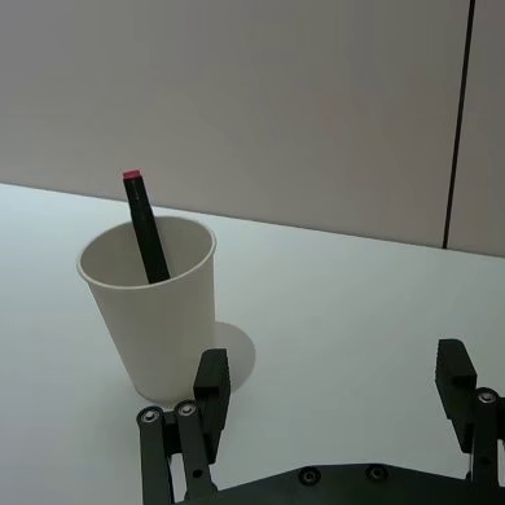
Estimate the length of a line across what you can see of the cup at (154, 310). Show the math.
Physical span: about 7.2 cm
Edges: (110, 332), (213, 282)
Span in the image = sqrt((213 - 110)^2 + (332 - 282)^2) = 114 px
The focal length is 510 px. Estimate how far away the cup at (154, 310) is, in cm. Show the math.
Depth = focal length * physical span / span in the image = 510 * 7.2 / 114 = 32.2 cm
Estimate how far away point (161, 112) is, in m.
0.552
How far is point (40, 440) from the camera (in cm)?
34.3
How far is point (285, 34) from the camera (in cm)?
47.0
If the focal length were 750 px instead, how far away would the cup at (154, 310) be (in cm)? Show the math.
Depth = focal length * physical span / span in the image = 750 * 7.2 / 114 = 47.4 cm
